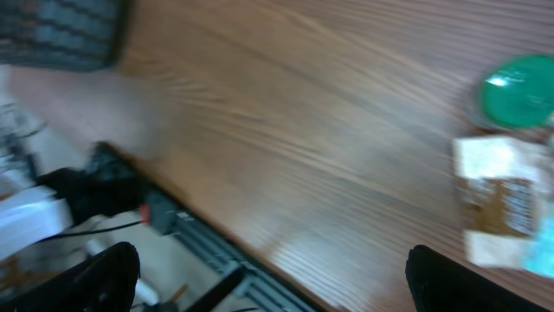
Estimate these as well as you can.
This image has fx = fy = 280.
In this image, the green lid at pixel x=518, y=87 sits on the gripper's right.
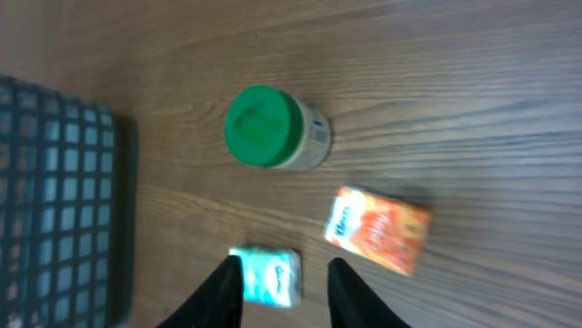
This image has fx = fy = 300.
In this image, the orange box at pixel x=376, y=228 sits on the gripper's right.
